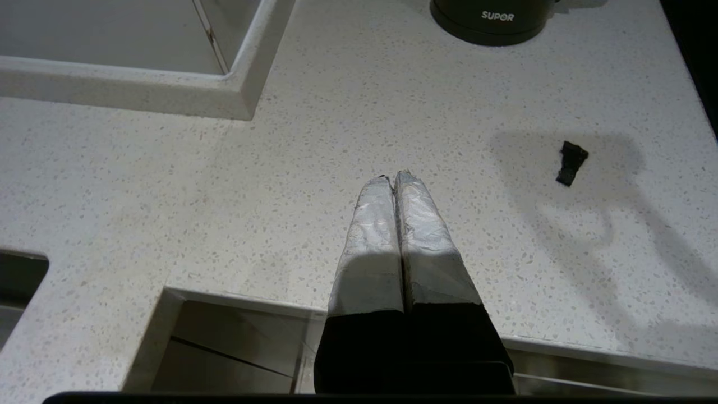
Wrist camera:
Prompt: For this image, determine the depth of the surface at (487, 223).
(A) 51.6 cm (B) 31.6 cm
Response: B

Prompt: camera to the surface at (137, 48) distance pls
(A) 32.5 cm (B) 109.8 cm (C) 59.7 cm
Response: A

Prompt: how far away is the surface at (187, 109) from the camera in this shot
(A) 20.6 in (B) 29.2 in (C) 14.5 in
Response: C

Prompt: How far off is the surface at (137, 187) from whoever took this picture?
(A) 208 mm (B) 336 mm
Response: B

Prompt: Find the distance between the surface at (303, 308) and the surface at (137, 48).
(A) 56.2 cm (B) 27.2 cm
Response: B

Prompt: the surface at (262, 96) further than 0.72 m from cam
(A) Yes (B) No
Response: B

